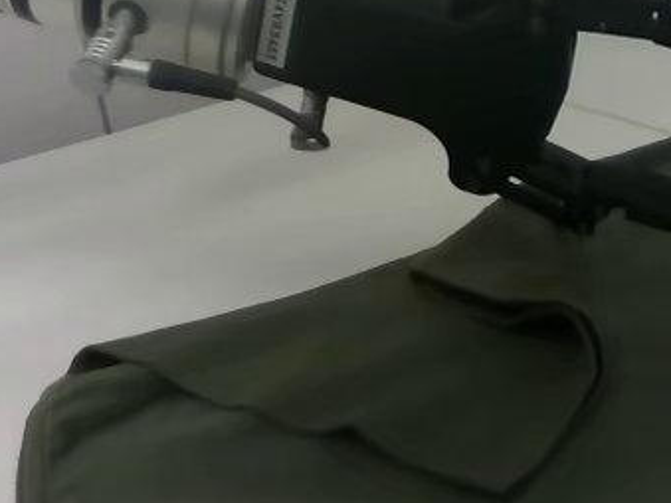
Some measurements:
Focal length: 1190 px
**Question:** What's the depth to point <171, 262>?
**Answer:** 573 mm

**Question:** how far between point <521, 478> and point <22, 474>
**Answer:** 168 mm

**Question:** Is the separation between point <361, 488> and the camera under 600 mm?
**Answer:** yes

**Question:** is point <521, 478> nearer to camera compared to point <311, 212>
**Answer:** yes

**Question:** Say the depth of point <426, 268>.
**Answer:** 502 mm

